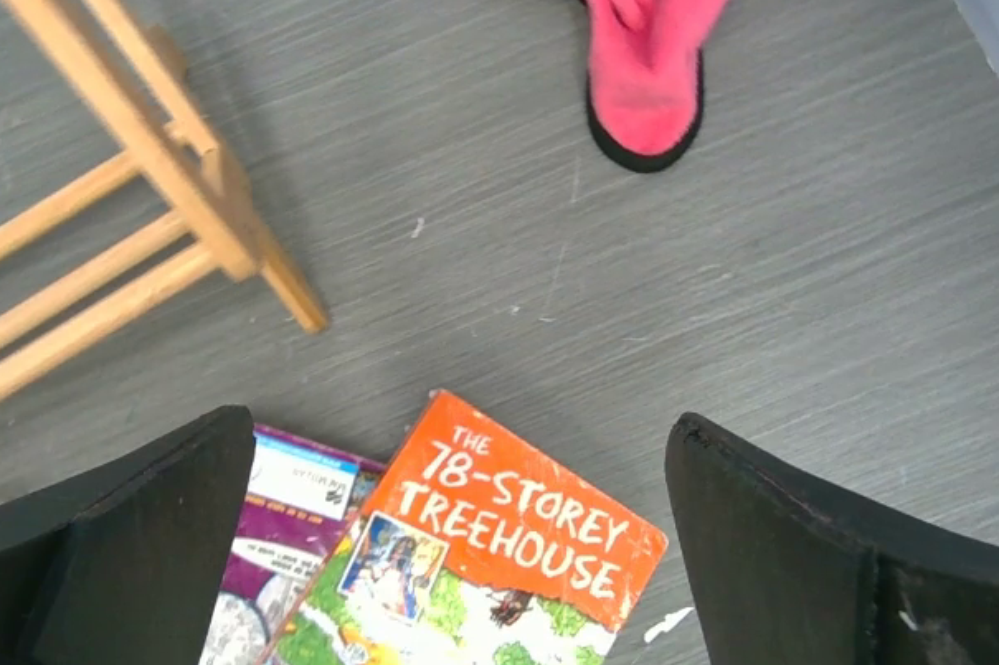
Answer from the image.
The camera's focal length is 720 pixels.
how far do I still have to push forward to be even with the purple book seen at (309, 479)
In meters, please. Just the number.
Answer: 0.09
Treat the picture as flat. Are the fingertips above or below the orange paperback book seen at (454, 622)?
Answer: above
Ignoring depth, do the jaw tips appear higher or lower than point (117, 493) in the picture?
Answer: higher
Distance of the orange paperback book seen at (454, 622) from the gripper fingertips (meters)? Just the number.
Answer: 0.20
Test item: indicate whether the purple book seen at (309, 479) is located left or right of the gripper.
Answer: left
